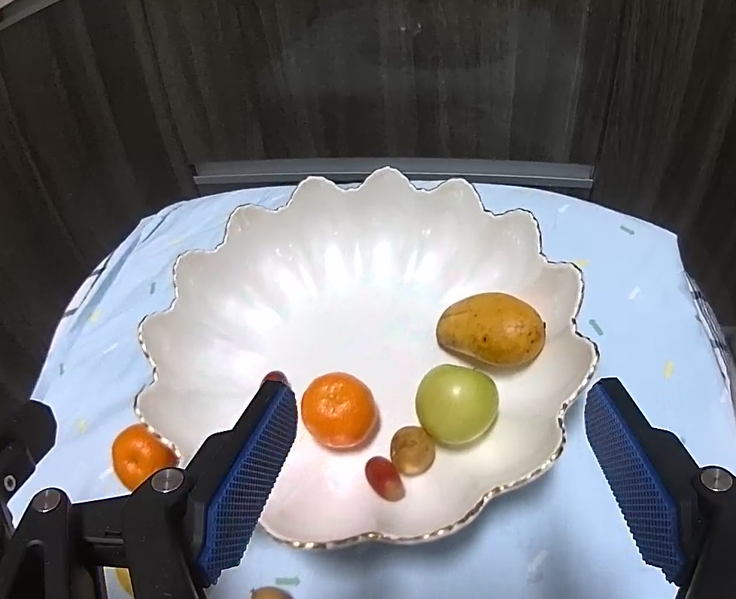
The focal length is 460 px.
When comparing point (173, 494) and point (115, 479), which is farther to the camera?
point (115, 479)

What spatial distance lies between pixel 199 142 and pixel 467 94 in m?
0.388

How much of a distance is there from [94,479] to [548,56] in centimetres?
60.0

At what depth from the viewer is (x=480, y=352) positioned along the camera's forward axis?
281 millimetres

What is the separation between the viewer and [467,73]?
1.593 feet

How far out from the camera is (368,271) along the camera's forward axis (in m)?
0.374

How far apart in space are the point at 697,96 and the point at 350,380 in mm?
531

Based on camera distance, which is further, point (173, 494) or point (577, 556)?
point (577, 556)

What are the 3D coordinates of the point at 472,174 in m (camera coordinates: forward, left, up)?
(0.573, -0.134, 0.161)

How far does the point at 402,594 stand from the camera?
0.724 ft

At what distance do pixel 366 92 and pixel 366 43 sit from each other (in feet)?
0.212

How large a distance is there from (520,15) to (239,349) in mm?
439

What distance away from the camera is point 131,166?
0.675 metres

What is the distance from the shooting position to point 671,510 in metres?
0.061

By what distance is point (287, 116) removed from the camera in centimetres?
57.1

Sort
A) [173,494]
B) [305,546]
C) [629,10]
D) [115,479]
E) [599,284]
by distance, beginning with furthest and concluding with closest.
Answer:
[629,10] > [599,284] > [115,479] > [305,546] > [173,494]

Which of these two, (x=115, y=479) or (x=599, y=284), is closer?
(x=115, y=479)

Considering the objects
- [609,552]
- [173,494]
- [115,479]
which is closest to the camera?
[173,494]

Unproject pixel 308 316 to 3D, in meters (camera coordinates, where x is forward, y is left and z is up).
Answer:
(0.361, 0.047, -0.013)

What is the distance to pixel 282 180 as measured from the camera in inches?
24.86

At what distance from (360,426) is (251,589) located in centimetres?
12.3

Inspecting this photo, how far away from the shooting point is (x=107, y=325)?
0.376 meters

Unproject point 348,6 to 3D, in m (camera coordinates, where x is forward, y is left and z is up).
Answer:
(0.449, 0.033, 0.326)
